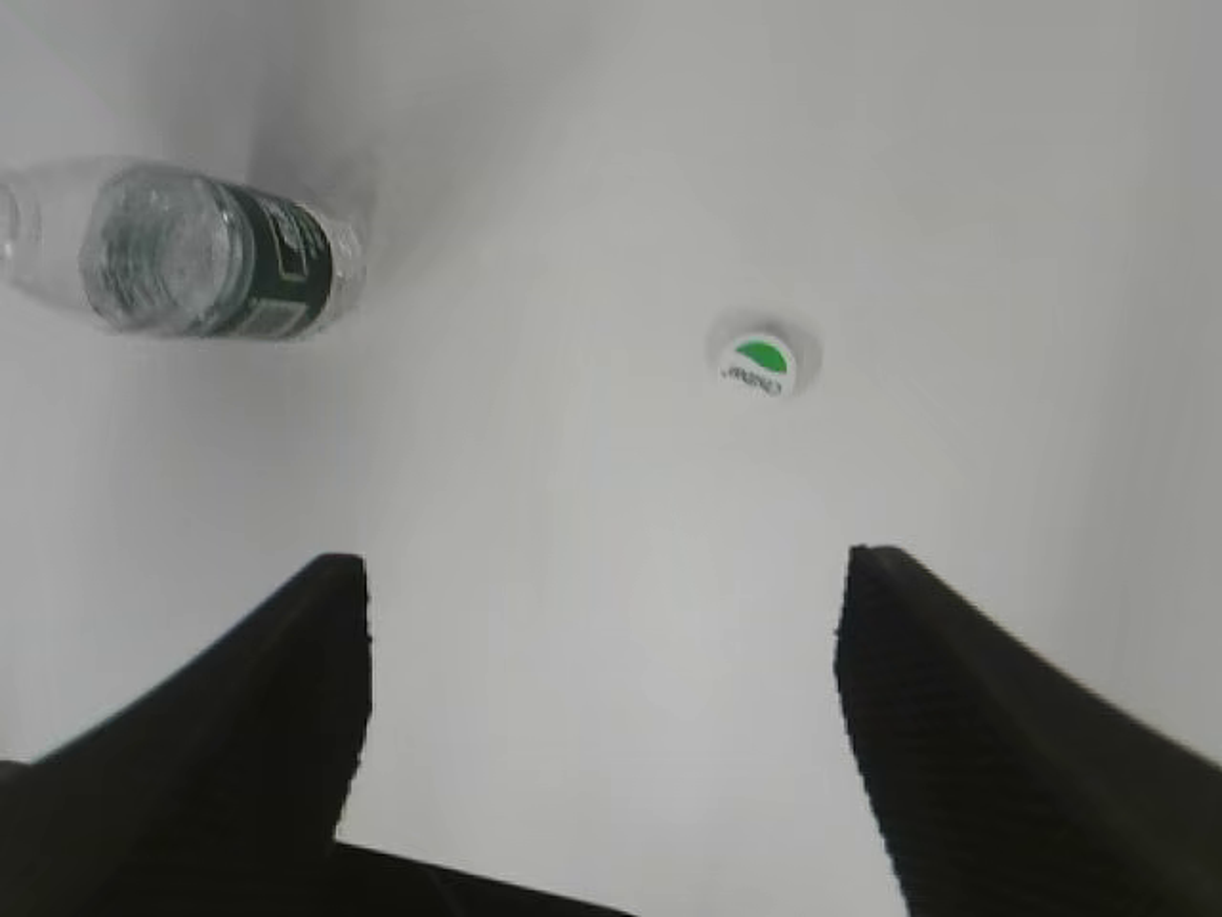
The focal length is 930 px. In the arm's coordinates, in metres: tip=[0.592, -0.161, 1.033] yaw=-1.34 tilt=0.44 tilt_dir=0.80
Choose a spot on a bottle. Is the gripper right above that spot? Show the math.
Bottle: pixel (159, 249)
Spot straight below the gripper: (749, 452)
Error right in the image ~ -0.165 m
Error up in the image ~ 0.067 m
Image right, in the arm's axes = (cos(yaw), sin(yaw)) = (cos(-1.34), sin(-1.34)) = (0.229, -0.973)
Image up, in the arm's axes = (-sin(yaw), cos(yaw)) = (0.973, 0.229)
Move = error right * image right + error up * image up = -0.165 * (0.229, -0.973) + 0.067 * (0.973, 0.229) = (0.027, 0.176) m
Target = tip + move = (0.592, -0.161) + (0.027, 0.176) = (0.619, 0.015) m
Length of the move = sqrt(0.027**2 + 0.176**2) = 0.178 m
Lined up (within 0.02 m)? 0.178 >= 0.02, so no
